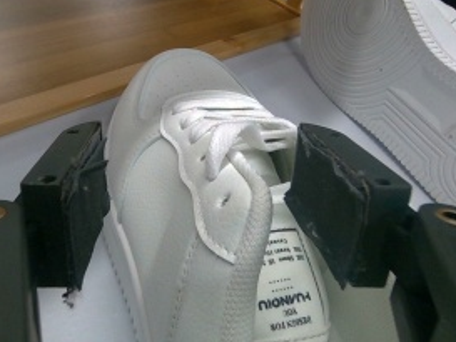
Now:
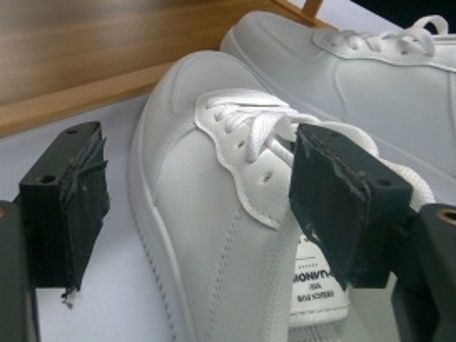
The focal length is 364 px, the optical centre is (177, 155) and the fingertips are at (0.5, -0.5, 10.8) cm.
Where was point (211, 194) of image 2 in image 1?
[172, 213]
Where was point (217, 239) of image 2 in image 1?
[176, 268]
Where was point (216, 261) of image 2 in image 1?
[173, 294]
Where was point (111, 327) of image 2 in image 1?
out of view
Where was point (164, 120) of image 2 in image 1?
[130, 128]
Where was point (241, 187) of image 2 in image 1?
[199, 210]
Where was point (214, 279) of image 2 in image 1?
[172, 315]
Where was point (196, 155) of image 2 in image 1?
[159, 168]
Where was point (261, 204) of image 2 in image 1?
[217, 232]
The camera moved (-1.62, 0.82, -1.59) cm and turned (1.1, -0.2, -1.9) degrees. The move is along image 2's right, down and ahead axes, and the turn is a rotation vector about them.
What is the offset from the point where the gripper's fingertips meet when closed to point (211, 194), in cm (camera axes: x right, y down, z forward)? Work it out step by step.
In image 1: (172, 213)
Lens distortion: small
Without the rotation = (172, 213) rotated by (-1.1, 0.2, 1.9) degrees = (171, 220)
Parallax in x = 171 - 211 = -40 px
Pixels from centre = 171 - 177 = -6 px
Depth = (focal length * move right - pixels from centre * move ahead) / parallax = (364 * (-1.62) - (-6) * (-1.59)) / (-40) = (-589.68 - 9.54) / (-40) = -599.22 / (-40) = 15.0 cm
Right of the camera = (x - centre x) * depth / focal length = (211 - 177) * 15.0 / 364 = 1.4 cm
Down from the camera = (y - centre y) * depth / focal length = (194 - 155) * 15.0 / 364 = 1.6 cm
Offset = (right, down, depth) - fingertips = (1.4, 1.6, 15.0) - (0.5, -0.5, 10.8) = (0.9, 2.1, 4.2) cm
Would closing now pinch that exact spot? no
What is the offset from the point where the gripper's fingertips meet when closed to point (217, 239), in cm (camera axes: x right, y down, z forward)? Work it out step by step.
In image 1: (176, 268)
Lens distortion: small
Without the rotation = (176, 268) rotated by (-1.1, 0.2, 1.9) degrees = (173, 276)
Parallax in x = 173 - 217 = -44 px
Pixels from centre = 173 - 177 = -4 px
Depth = (focal length * move right - pixels from centre * move ahead) / parallax = (364 * (-1.62) - (-4) * (-1.59)) / (-44) = (-589.68 - 6.36) / (-44) = -596.04 / (-44) = 13.5 cm
Right of the camera = (x - centre x) * depth / focal length = (217 - 177) * 13.5 / 364 = 1.5 cm
Down from the camera = (y - centre y) * depth / focal length = (239 - 155) * 13.5 / 364 = 3.1 cm
Offset = (right, down, depth) - fingertips = (1.5, 3.1, 13.5) - (0.5, -0.5, 10.8) = (1.0, 3.6, 2.7) cm
Would closing now pinch that exact spot? no
